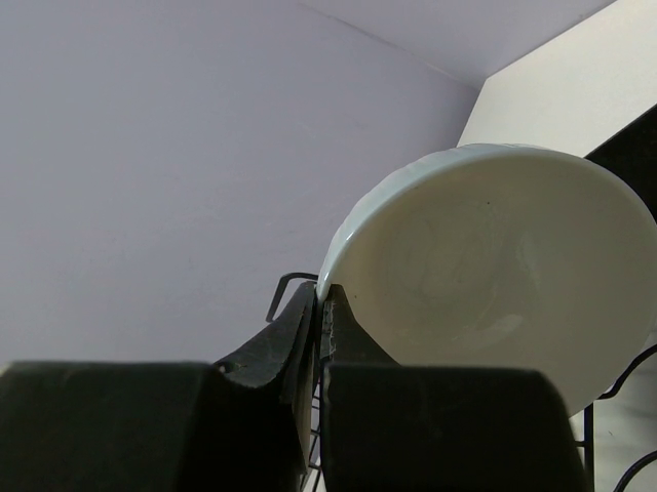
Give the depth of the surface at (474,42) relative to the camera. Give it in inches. Maybe 18.7 in.
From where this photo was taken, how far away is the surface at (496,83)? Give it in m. I'd estimate 0.498 m.
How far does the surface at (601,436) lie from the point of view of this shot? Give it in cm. About 16.5 cm from the camera.
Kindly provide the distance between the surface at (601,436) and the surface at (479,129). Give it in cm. About 39.5 cm.
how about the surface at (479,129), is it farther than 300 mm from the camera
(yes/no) yes
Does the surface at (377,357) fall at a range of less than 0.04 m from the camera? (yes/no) no
